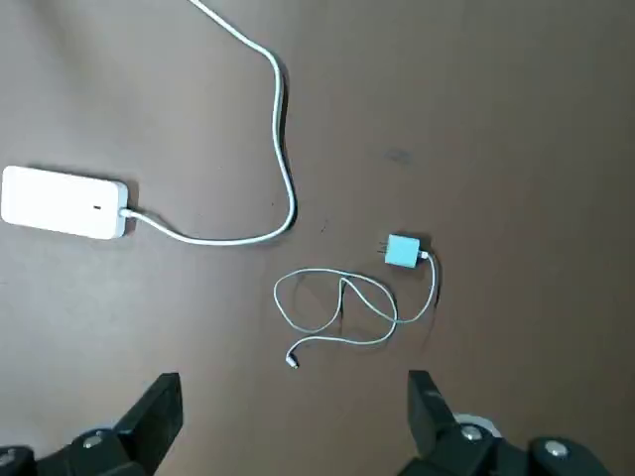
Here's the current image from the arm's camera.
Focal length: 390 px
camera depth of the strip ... 57.3 centimeters
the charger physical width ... 5.0 centimeters
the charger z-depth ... 55.5 centimeters
